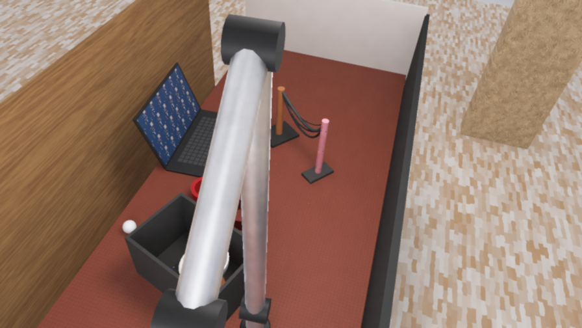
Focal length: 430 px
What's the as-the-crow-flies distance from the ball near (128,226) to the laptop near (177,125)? 0.44 m.
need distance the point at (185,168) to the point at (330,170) 0.52 m.
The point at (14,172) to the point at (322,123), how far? 0.90 m.
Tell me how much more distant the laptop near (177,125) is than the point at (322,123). 0.21 m.
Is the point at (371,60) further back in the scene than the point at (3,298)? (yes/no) Yes.
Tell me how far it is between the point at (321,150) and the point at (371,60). 0.80 m.
